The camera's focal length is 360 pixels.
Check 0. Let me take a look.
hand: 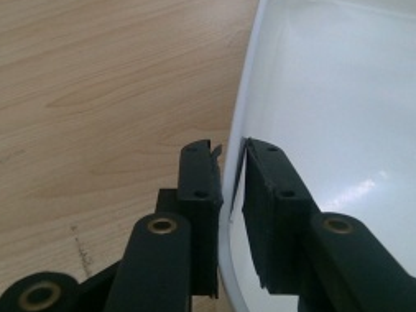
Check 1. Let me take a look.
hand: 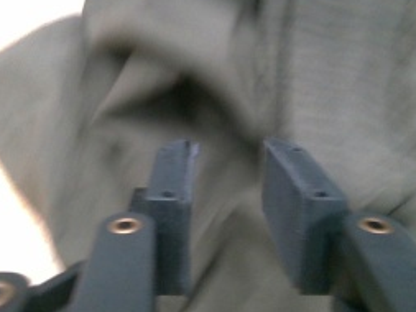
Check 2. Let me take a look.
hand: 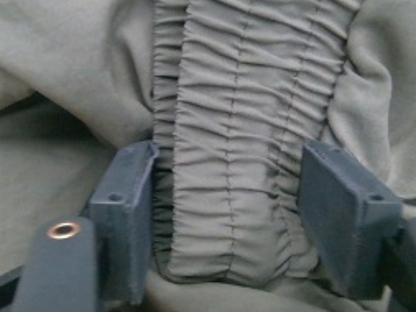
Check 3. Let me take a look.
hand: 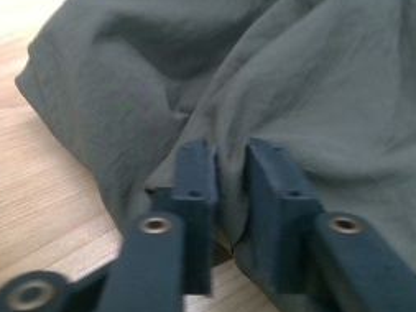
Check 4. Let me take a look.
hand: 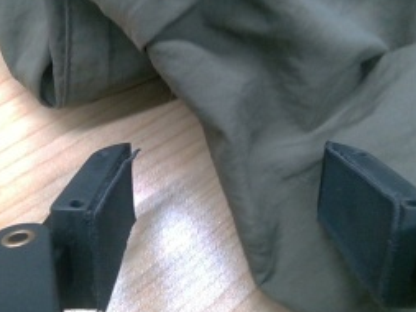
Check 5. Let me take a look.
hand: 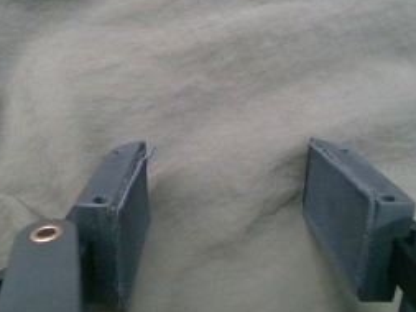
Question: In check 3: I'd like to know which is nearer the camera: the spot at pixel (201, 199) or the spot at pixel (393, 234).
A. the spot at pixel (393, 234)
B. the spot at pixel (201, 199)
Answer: B

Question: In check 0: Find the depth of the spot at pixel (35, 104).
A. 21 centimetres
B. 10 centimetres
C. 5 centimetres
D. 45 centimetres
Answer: A

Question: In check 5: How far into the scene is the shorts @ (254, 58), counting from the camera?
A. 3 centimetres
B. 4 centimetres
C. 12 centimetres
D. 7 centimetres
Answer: C

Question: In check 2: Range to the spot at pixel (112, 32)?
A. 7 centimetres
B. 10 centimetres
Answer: B

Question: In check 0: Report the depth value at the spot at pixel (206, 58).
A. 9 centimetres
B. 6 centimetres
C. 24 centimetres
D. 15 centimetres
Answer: C

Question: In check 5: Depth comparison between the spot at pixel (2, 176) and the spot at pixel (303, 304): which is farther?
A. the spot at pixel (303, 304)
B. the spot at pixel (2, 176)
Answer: B

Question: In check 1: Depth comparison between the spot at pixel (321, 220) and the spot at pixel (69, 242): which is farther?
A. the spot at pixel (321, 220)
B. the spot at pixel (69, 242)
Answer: B

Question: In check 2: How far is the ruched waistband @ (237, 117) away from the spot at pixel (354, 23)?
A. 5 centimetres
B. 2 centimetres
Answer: A

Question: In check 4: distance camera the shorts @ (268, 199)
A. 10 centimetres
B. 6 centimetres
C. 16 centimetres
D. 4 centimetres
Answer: A

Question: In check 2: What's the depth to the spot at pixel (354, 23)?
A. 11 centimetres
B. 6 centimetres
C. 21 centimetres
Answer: A

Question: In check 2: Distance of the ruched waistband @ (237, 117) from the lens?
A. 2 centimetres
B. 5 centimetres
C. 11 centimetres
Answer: C

